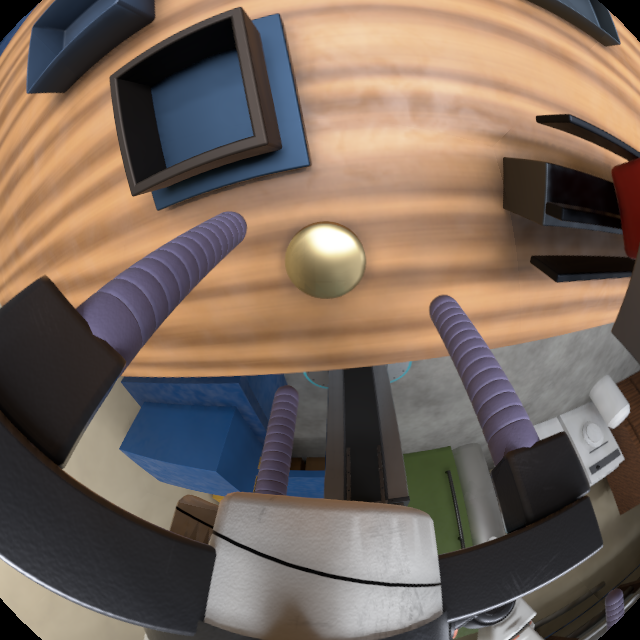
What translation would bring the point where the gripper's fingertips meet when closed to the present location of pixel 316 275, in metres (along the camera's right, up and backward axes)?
(-0.004, 0.036, -0.076)

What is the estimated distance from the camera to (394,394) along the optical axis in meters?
1.597

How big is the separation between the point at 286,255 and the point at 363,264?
6.6 cm

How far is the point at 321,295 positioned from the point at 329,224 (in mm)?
64

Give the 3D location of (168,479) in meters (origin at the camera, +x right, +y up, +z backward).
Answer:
(-0.733, -0.771, -0.914)

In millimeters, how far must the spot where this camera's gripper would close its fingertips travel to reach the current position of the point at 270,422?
72

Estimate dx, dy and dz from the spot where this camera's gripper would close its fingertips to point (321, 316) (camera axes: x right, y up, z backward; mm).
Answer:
(1, 1, -117)

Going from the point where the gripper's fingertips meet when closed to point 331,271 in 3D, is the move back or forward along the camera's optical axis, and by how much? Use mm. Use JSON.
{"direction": "forward", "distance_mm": 74}

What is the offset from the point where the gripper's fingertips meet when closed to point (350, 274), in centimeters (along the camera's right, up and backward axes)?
(2.5, 3.6, -7.4)

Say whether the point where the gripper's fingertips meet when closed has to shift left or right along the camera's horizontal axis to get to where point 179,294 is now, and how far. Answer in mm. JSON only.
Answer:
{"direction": "left", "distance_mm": 37}

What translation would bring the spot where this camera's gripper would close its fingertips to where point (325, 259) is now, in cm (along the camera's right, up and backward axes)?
(0.4, 4.8, -6.8)

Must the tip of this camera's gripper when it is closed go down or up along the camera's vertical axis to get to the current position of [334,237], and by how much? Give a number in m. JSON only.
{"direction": "up", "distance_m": 0.064}

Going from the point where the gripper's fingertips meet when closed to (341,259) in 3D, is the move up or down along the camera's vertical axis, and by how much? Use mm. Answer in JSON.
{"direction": "up", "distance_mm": 48}

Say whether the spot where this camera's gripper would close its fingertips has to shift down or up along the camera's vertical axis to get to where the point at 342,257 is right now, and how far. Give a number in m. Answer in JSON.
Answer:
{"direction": "up", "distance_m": 0.049}

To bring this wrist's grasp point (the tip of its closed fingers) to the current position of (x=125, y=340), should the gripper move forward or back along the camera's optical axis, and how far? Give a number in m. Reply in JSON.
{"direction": "back", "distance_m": 0.102}

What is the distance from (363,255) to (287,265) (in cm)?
6.5

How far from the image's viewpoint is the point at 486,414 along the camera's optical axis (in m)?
0.068

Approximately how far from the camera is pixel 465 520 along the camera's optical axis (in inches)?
55.29

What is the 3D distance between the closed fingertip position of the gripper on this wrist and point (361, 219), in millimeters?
107

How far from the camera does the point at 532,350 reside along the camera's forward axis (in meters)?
1.347
